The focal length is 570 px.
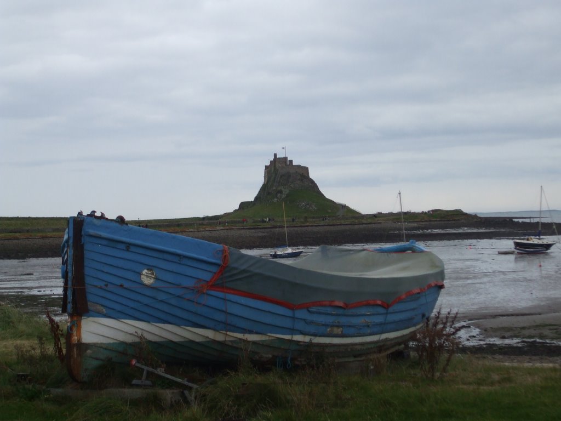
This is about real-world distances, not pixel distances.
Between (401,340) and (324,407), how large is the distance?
430cm

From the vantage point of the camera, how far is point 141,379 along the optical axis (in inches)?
299

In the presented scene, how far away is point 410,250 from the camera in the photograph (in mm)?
14297

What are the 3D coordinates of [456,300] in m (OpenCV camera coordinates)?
(6.61, 3.39, 21.59)

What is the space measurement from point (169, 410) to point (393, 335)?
15.6ft

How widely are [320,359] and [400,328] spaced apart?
231 cm

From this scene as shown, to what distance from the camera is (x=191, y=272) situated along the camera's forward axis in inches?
311

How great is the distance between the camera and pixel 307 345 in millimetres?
8609

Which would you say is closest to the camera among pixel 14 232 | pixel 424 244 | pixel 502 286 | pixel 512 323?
pixel 512 323

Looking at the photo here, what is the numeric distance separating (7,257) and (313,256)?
4555cm

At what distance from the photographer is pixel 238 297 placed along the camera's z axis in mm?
8023

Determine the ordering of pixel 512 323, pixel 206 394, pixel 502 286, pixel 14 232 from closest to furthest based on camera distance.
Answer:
pixel 206 394 < pixel 512 323 < pixel 502 286 < pixel 14 232

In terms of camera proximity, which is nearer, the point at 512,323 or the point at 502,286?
the point at 512,323

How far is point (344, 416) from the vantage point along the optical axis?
6.57m

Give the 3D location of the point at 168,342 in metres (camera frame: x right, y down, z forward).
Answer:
(-1.59, 1.87, 8.15)

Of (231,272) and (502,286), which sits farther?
(502,286)

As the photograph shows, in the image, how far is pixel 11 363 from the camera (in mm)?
9039

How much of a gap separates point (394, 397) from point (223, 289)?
2.66 metres

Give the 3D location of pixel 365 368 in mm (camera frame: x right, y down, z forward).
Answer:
(1376, 2560, 9328)

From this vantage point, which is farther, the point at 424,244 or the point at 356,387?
the point at 424,244

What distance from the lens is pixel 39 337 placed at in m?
9.29

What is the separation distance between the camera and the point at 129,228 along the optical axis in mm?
7898

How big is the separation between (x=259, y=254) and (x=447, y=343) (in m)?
36.7
